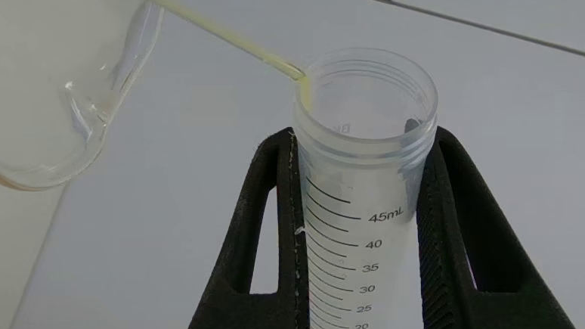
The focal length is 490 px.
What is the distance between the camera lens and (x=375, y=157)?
0.457 ft

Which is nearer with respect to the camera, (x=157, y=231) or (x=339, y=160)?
(x=339, y=160)

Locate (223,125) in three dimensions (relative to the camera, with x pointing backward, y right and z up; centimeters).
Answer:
(-37.1, -5.1, 2.9)

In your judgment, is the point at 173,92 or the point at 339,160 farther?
the point at 173,92

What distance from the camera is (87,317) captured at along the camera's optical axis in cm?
32.7

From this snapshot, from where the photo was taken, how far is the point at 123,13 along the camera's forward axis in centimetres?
37.9

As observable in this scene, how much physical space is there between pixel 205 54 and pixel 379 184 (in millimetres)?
275

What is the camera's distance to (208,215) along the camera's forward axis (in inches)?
13.80

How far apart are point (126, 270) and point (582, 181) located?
347mm

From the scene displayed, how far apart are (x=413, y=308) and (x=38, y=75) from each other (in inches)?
10.90

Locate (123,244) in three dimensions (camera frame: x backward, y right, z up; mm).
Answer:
(-342, -115, -55)

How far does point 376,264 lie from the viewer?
0.557ft

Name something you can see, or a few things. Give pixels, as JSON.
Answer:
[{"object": "clear graduated test tube", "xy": [361, 187]}]

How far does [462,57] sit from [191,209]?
0.818 ft

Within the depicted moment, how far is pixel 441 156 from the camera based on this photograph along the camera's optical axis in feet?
0.491

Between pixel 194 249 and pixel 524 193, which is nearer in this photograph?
pixel 194 249

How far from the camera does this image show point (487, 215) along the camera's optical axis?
12.9 centimetres

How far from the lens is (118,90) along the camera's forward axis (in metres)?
0.376
